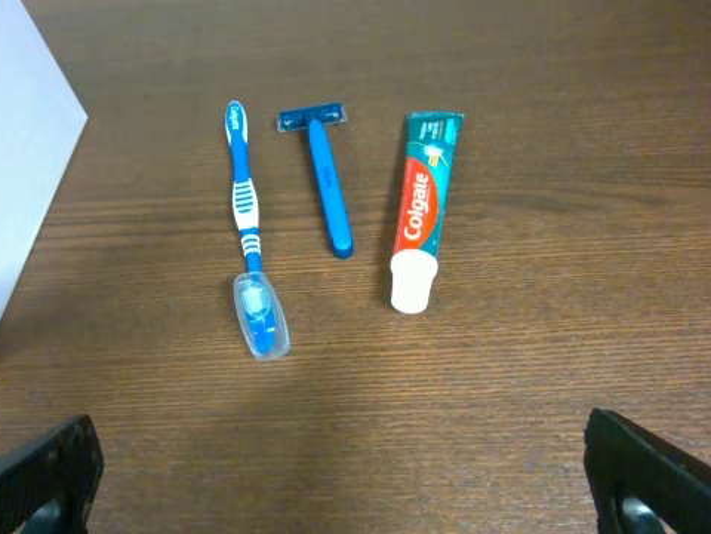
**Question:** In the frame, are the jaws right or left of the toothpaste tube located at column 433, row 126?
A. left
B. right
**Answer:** A. left

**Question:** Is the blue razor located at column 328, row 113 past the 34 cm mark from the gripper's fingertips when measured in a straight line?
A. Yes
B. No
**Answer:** B. No

